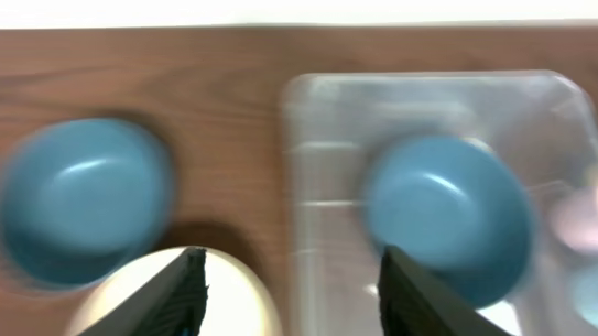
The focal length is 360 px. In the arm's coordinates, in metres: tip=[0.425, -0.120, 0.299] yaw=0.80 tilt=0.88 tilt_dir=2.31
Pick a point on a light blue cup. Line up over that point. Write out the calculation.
Light blue cup: at (447, 202)
Spot straight below the gripper: (260, 288)
Error right in the image ≈ 0.205 m
Error up in the image ≈ 0.090 m
Image right, in the arm's axes = (cos(yaw), sin(yaw)) = (cos(0.80), sin(0.80)) = (0.697, 0.717)
Image up, in the arm's axes = (-sin(yaw), cos(yaw)) = (-0.717, 0.697)
Move = error right × image right + error up × image up = 0.205 × (0.697, 0.717) + 0.090 × (-0.717, 0.697) = (0.078, 0.210) m
New position = tip + move = (0.425, -0.120) + (0.078, 0.210) = (0.503, 0.090) m
Distance to move = √(0.078² + 0.210²) = 0.224 m
Lined up to begin with (within 0.02 m)? 0.224 ≥ 0.02, so no
